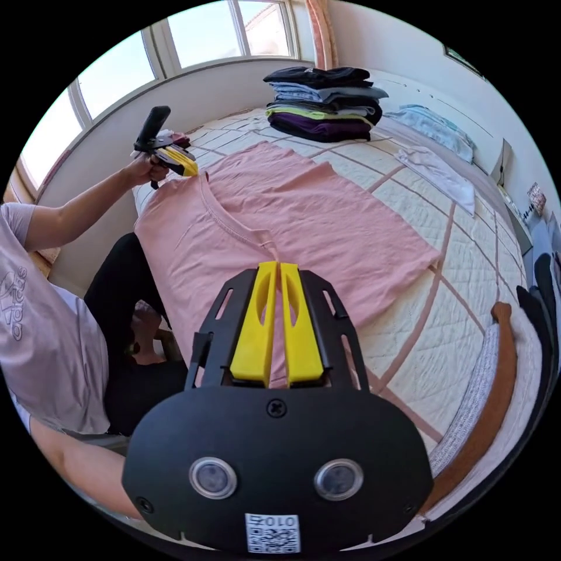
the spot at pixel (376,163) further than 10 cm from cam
yes
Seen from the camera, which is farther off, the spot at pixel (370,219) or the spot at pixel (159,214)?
the spot at pixel (159,214)
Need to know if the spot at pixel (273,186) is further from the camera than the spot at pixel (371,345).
yes
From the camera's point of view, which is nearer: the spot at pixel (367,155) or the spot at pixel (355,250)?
the spot at pixel (355,250)
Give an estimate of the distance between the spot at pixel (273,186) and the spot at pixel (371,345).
30.5 cm
